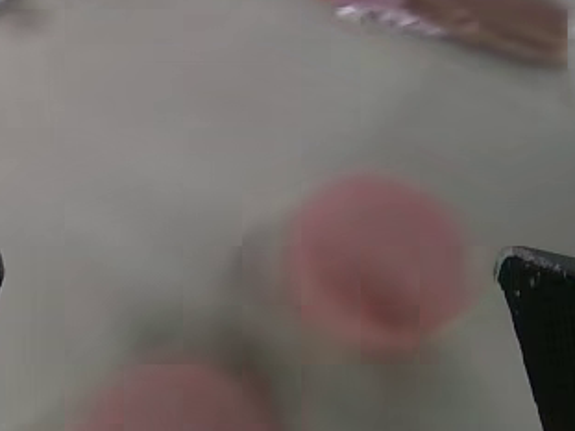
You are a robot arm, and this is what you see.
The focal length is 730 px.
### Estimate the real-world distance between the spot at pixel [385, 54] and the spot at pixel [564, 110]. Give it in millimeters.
About 69 mm.

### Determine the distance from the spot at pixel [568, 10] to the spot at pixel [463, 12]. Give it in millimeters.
Close to 50 mm.

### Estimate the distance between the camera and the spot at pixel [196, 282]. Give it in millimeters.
Estimated at 217 mm.

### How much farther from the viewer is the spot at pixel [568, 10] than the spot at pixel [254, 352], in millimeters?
Around 113 mm deeper.

